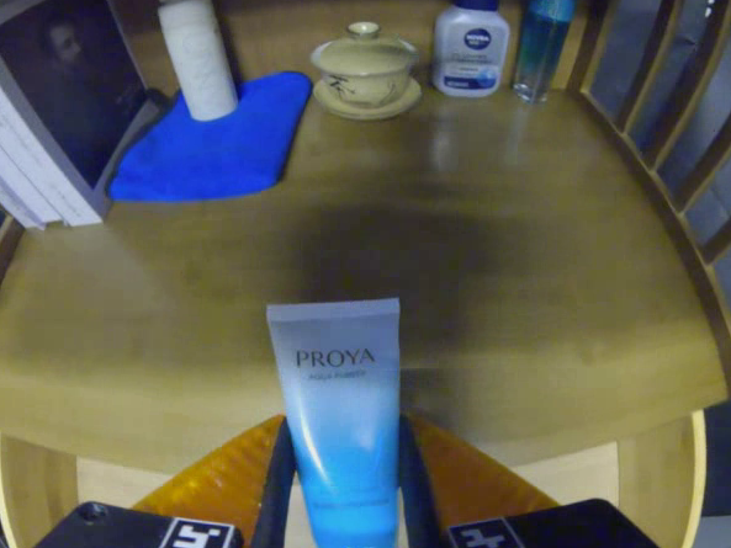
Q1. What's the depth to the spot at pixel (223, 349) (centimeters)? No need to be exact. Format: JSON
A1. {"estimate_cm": 20}

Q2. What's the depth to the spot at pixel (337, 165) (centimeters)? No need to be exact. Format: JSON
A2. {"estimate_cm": 27}

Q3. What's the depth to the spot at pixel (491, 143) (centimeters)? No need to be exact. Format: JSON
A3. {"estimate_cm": 28}

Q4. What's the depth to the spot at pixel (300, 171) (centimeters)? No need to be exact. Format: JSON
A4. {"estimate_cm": 27}

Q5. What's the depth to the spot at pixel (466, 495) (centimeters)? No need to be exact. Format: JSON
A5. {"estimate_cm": 8}

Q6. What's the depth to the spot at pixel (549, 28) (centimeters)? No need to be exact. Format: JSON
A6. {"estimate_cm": 24}

